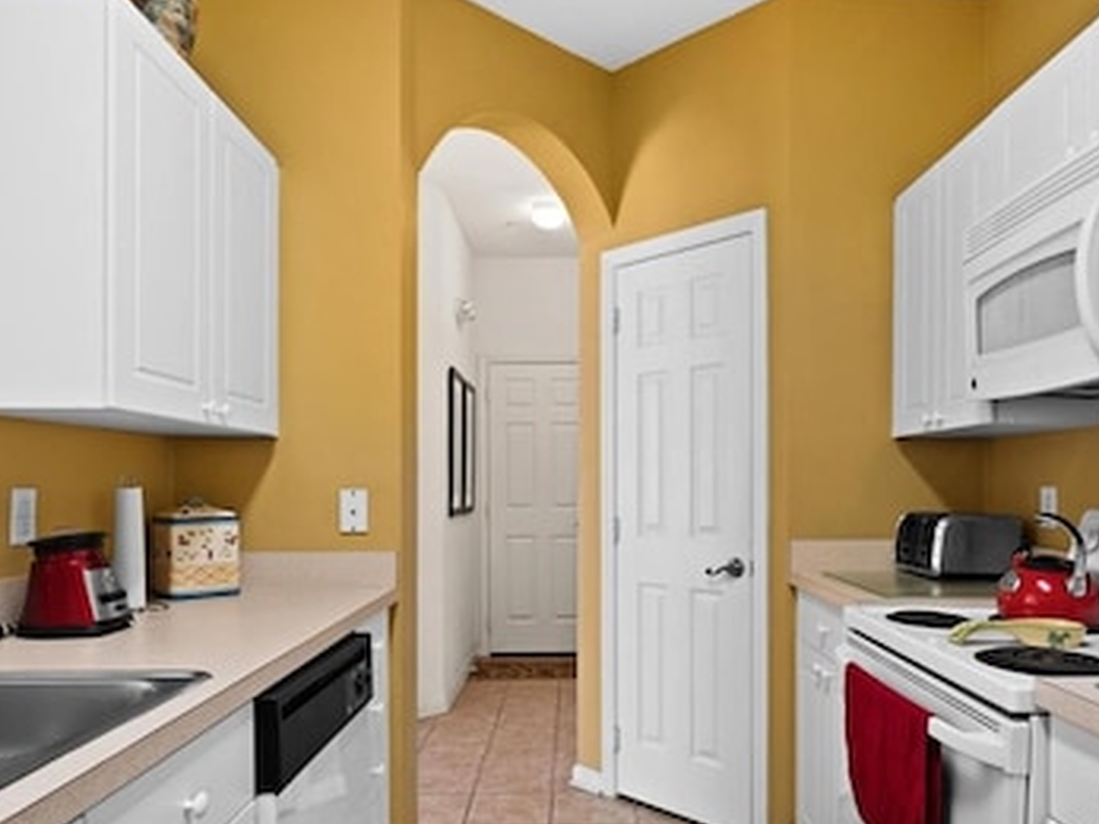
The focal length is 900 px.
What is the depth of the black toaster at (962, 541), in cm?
255.9
